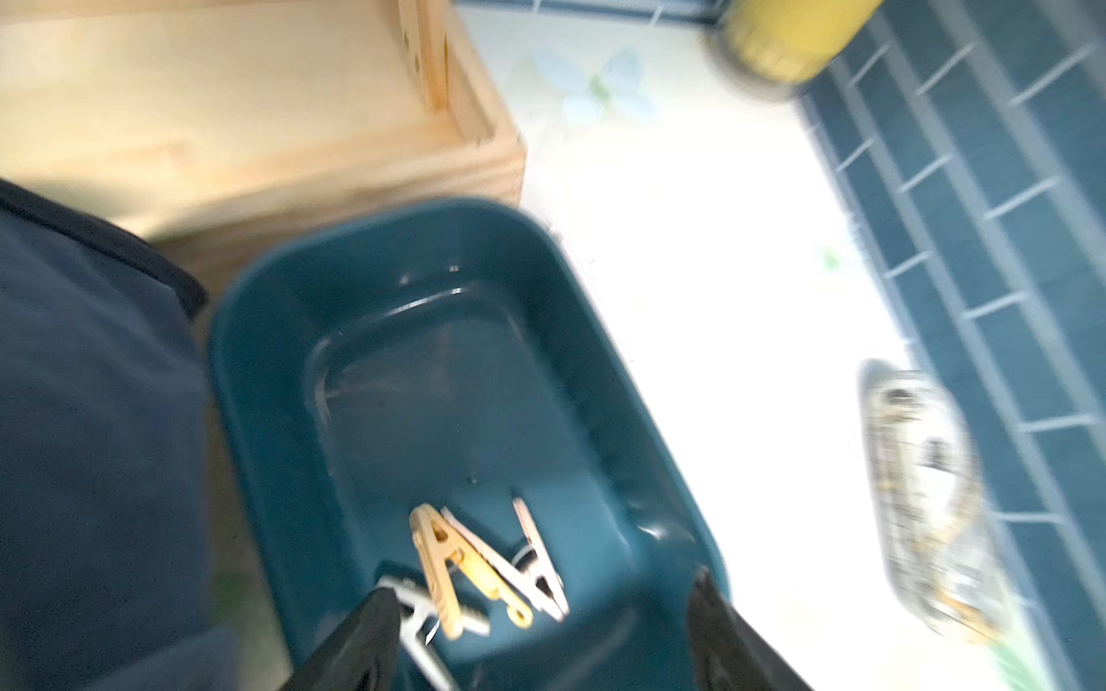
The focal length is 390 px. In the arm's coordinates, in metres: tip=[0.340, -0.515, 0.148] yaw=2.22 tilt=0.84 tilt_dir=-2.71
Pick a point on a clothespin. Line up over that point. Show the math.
Clothespin: at (439, 543)
Spot straight below the gripper: (489, 551)
Offset right in the image ≈ -0.026 m
Offset up in the image ≈ 0.004 m
Image right, in the arm's axes = (cos(yaw), sin(yaw)) = (cos(2.22), sin(2.22)) = (-0.605, 0.797)
Image up, in the arm's axes = (-sin(yaw), cos(yaw)) = (-0.797, -0.605)
Move = offset right × image right + offset up × image up = -0.026 × (-0.605, 0.797) + 0.004 × (-0.797, -0.605) = (0.013, -0.023) m
Target = tip + move = (0.340, -0.515) + (0.013, -0.023) = (0.353, -0.538) m
Distance to move = √(0.013² + (-0.023)²) = 0.026 m
Lined up to begin with (within 0.02 m)? 0.026 ≥ 0.02, so no
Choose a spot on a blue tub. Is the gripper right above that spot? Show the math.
Blue tub: at (420, 372)
Spot straight below the gripper: (489, 551)
Offset right in the image ≈ -0.044 m
Offset up in the image ≈ 0.092 m
Image right, in the arm's axes = (cos(yaw), sin(yaw)) = (cos(2.22), sin(2.22)) = (-0.605, 0.797)
Image up, in the arm's axes = (-sin(yaw), cos(yaw)) = (-0.797, -0.605)
Move = offset right × image right + offset up × image up = -0.044 × (-0.605, 0.797) + 0.092 × (-0.797, -0.605) = (-0.047, -0.091) m
Target = tip + move = (0.340, -0.515) + (-0.047, -0.091) = (0.293, -0.606) m
Distance to move = √((-0.047)² + (-0.091)²) = 0.102 m
Lined up (within 0.02 m)? 0.102 ≥ 0.02, so no
